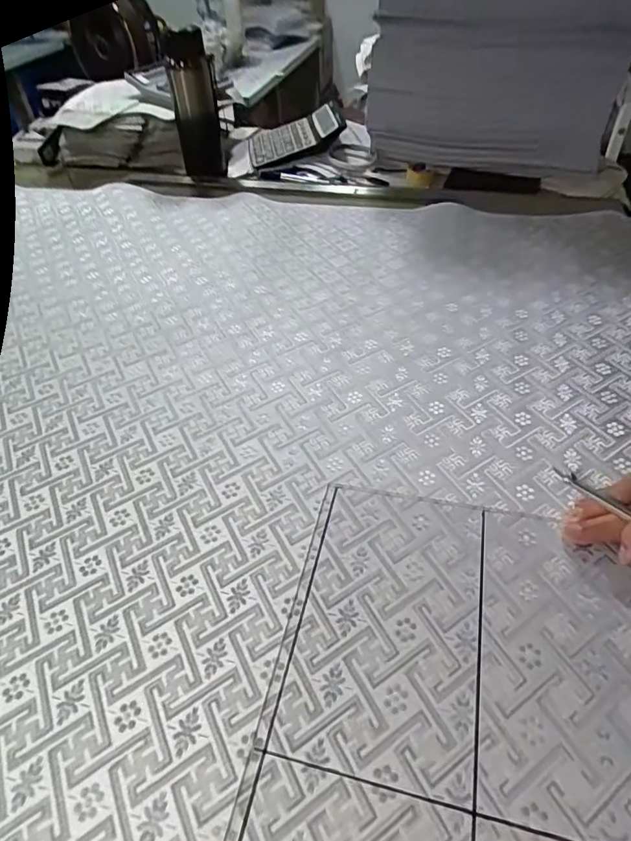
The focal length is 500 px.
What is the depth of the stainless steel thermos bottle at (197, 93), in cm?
89.4
